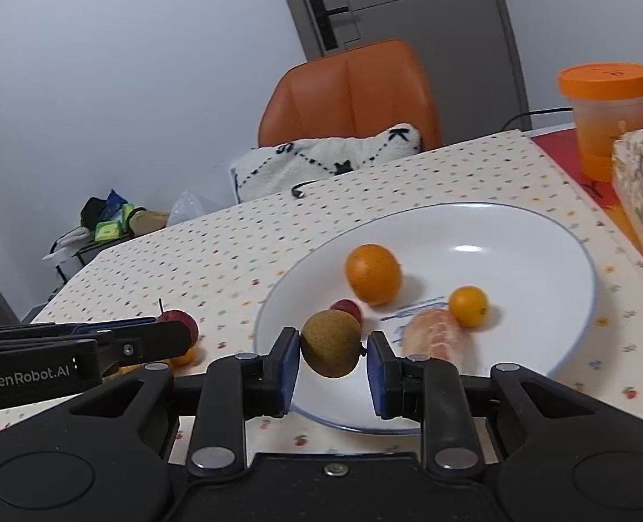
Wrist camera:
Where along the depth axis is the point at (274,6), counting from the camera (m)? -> 1.48
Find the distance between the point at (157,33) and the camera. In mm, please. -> 1549
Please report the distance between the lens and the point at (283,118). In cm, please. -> 101
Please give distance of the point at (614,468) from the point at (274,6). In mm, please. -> 1816
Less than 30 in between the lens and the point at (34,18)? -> No
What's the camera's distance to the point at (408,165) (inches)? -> 21
